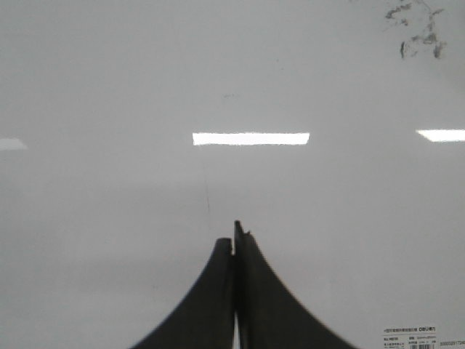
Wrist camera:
- Compute the distance between the fingertips and the bare whiteboard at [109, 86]. Reply in plain English.
- It's 251 mm.
- Based on the wrist camera, what up or down move of the end effector aligns it with the small printed label? Reply in plain English.
- That's 209 mm down, gripper frame.
- Determine the axial distance between the fingertips and the small printed label. Reply in plain English.
- Looks like 172 mm.
- How far left or right should I steer the arm to line up with the small printed label? Reply in plain English.
- Just about 181 mm to the right.
